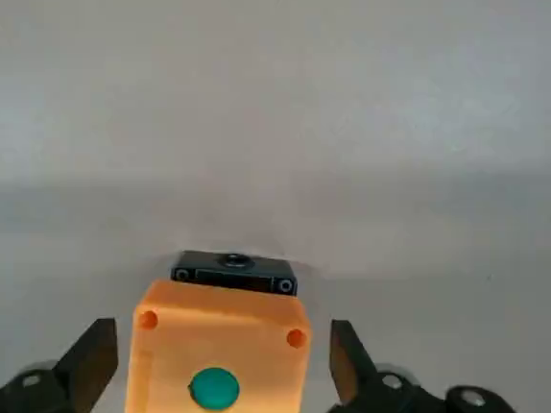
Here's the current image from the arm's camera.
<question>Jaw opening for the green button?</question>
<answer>0.021 metres</answer>
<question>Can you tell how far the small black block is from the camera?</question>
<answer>0.203 metres</answer>
